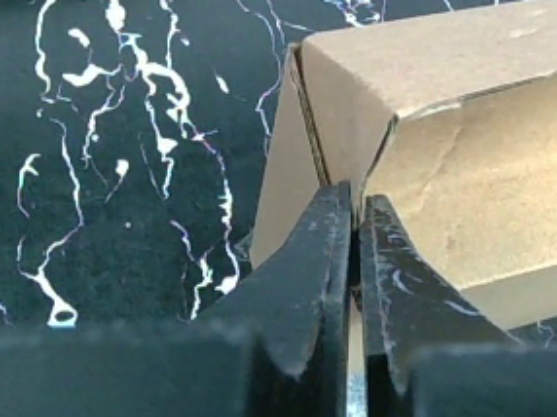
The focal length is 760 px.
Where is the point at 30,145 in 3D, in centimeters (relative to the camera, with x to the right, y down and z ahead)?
(-10.6, -2.8, 34.0)

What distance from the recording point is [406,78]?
126 millimetres

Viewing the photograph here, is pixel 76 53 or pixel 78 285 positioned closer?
pixel 78 285

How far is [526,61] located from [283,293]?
0.070 meters

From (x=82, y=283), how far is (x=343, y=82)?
21.4cm

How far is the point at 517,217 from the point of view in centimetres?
15.7

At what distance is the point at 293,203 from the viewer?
6.97 inches

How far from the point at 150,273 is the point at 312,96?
18.8cm

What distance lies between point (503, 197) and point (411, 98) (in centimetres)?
5.2

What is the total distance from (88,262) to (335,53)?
0.209 meters

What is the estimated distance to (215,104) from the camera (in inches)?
13.87

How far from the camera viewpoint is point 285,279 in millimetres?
93

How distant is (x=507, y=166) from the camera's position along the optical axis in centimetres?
16.5

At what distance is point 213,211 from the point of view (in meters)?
0.338

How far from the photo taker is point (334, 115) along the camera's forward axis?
5.72 inches

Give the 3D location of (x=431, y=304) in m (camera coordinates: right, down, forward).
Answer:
(0.017, 0.010, 0.083)

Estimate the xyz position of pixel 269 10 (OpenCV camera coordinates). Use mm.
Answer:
(-4, -97, 369)

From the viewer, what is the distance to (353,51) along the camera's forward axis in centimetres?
14.5

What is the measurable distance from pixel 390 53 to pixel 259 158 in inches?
8.22
